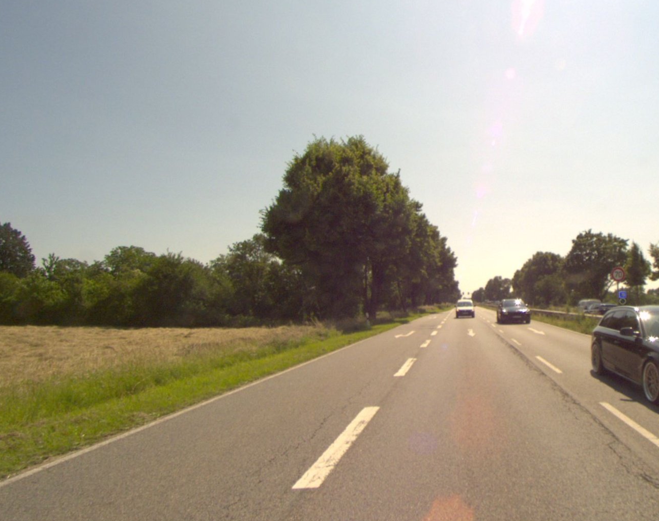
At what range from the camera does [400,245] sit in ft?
106

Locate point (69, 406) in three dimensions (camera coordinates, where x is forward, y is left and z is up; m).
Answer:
(8.94, 4.07, -2.47)

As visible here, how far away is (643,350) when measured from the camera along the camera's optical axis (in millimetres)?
5930

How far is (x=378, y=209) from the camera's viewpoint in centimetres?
2977

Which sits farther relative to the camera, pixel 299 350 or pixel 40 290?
pixel 40 290

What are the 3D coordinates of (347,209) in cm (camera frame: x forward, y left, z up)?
(2978, -144, 310)

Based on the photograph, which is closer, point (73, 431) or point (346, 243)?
point (73, 431)

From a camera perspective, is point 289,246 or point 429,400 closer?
point 429,400

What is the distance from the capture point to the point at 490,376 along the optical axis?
936 cm

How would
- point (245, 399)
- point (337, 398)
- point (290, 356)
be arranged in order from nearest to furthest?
point (337, 398) → point (245, 399) → point (290, 356)

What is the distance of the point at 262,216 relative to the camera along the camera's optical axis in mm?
33189

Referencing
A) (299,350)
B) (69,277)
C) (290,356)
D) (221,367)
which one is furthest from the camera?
(69,277)

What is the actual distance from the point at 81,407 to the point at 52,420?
65 centimetres

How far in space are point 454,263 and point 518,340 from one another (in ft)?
168

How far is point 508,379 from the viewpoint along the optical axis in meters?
9.02

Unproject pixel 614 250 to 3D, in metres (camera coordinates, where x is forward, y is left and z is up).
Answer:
(55.30, -38.29, 1.81)

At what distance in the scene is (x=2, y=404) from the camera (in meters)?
9.54

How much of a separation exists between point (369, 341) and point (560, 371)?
11.5m

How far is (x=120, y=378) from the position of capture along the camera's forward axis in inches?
418

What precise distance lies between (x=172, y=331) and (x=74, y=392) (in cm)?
4104

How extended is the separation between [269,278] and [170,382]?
50730 millimetres

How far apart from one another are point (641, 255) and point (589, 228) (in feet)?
38.5

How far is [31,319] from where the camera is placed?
6493 cm
